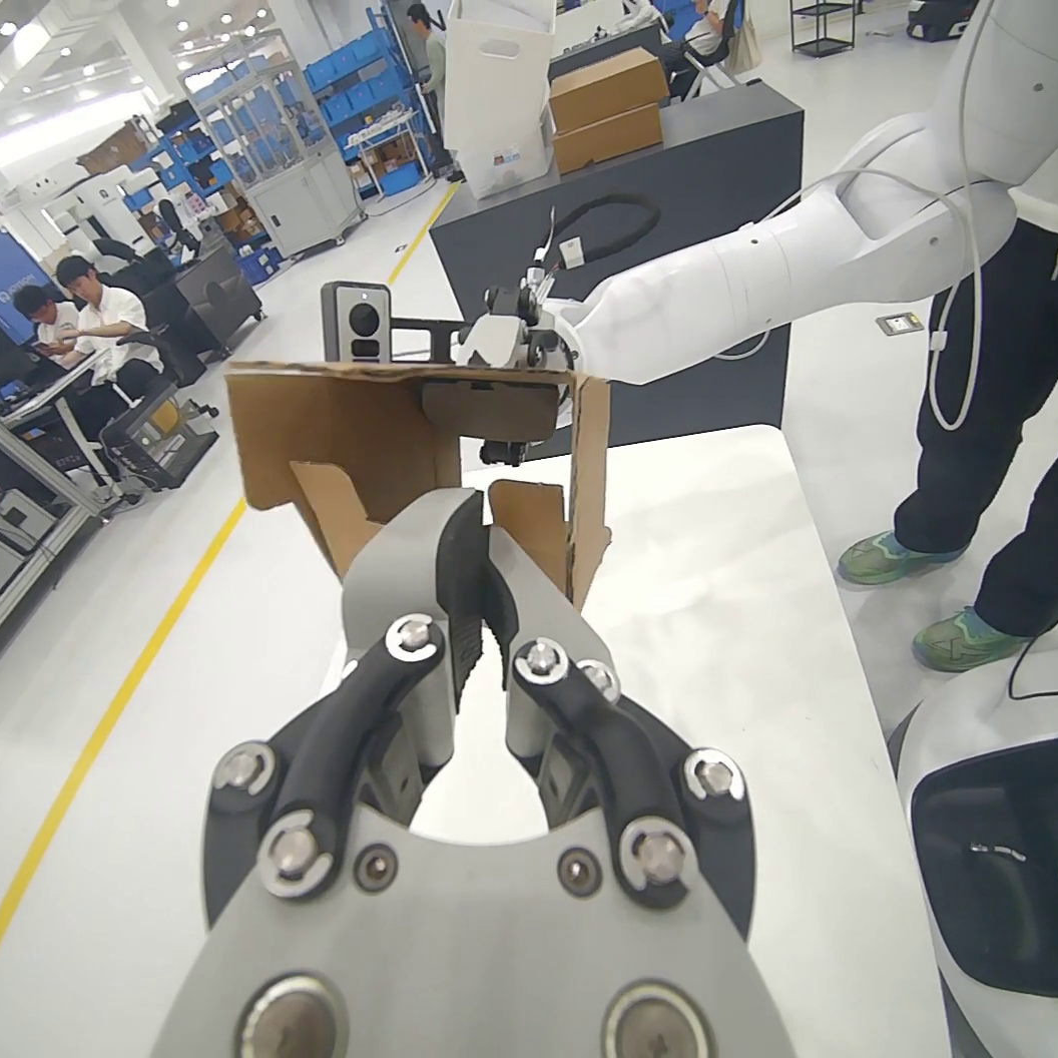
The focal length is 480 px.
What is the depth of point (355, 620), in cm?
10.4
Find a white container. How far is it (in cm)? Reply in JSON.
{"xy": [499, 45], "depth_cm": 84.8}
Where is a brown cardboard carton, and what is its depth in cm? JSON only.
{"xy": [624, 82], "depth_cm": 83.9}
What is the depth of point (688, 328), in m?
0.345
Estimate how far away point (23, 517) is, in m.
2.397
